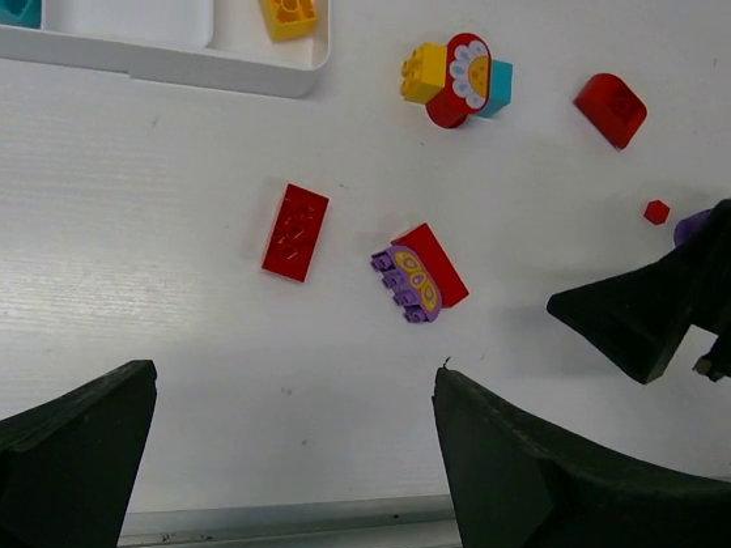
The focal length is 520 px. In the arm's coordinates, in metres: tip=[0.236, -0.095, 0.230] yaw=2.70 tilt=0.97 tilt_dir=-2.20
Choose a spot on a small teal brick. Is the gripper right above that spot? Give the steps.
Small teal brick: at (502, 71)
Spot straight below the gripper: (219, 359)
Offset right in the image ≈ 0.209 m
Offset up in the image ≈ 0.226 m
Image right, in the arm's axes = (cos(yaw), sin(yaw)) = (cos(2.70), sin(2.70)) = (-0.904, 0.427)
Image up, in the arm's axes = (-sin(yaw), cos(yaw)) = (-0.427, -0.904)
Move = offset right * image right + offset up * image up = 0.209 * (-0.904, 0.427) + 0.226 * (-0.427, -0.904) = (-0.285, -0.115) m
New position = tip + move = (0.236, -0.095) + (-0.285, -0.115) = (-0.049, -0.210) m
Distance to move = sqrt((-0.285)^2 + (-0.115)^2) = 0.307 m
Lined up (within 0.02 m)? 0.307 >= 0.02, so no
